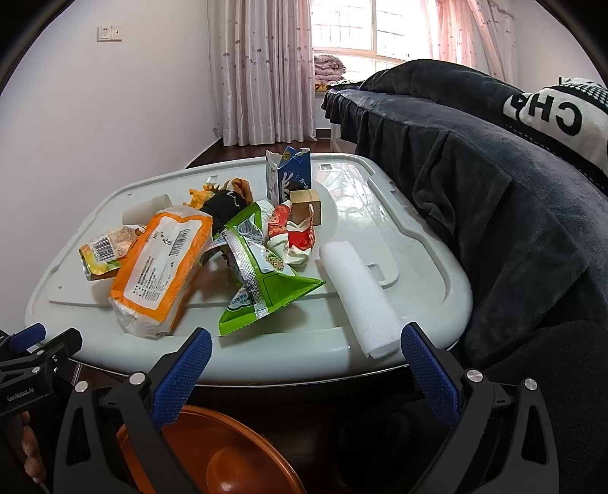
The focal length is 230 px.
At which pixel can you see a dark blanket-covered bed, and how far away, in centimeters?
(494, 182), 16.0 centimeters

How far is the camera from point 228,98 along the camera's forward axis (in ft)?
4.975

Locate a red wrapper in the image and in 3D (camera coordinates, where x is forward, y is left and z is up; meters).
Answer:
(294,236), at (0.225, 0.011, 0.027)

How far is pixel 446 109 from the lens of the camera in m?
0.298

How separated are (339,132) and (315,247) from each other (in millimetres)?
1145

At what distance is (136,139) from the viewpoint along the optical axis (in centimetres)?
75.0

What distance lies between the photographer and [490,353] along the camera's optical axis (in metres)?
0.134

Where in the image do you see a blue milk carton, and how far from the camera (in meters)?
(290, 176), 0.279 meters

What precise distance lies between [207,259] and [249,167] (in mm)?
326

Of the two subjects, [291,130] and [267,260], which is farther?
[291,130]

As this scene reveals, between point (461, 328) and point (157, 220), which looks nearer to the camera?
point (461, 328)

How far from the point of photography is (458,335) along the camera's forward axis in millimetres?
169

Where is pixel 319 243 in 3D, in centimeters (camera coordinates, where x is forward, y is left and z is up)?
(26.3, -1.6, 2.4)

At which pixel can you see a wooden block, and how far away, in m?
(306, 207), 0.271 m

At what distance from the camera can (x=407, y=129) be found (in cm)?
30.9

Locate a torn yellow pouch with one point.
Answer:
[102,254]

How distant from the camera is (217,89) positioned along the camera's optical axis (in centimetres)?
146.8

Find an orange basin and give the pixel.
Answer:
[213, 452]

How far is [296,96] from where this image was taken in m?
1.559

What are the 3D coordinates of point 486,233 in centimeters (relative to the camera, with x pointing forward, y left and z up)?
(18.3, -18.3, 3.1)

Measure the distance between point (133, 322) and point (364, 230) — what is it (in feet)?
0.887

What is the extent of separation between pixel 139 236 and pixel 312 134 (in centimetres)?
199.3

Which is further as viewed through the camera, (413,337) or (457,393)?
(413,337)
